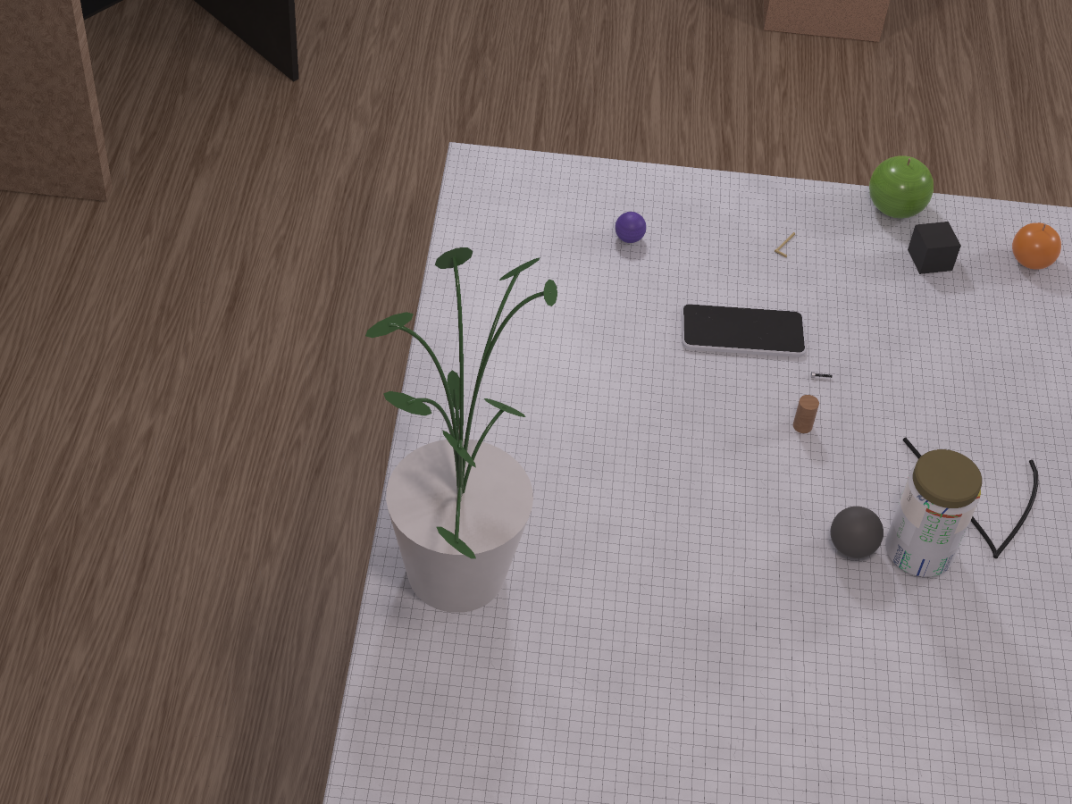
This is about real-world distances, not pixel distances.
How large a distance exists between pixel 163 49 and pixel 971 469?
7.271ft

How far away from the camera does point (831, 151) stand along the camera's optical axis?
3.35 m

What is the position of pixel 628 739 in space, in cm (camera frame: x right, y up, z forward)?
(9.2, -33.5, 167.4)

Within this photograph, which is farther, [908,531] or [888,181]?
[888,181]

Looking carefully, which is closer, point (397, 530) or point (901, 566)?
point (397, 530)

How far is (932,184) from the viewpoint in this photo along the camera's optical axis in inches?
85.46

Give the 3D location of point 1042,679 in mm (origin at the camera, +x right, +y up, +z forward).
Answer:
(526, -288, 1750)

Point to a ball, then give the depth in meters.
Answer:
(857, 531), 1.798 meters

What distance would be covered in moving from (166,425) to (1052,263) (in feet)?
4.71

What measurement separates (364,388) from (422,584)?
1.17 m

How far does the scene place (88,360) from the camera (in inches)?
112.90

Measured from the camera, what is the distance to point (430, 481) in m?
1.70

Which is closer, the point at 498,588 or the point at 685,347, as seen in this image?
the point at 498,588

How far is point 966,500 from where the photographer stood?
172.8cm

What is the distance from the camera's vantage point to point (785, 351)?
6.646 feet

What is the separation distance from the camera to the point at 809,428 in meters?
1.95

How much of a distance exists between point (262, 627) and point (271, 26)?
53.34 inches

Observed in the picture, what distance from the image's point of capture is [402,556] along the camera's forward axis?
68.32 inches
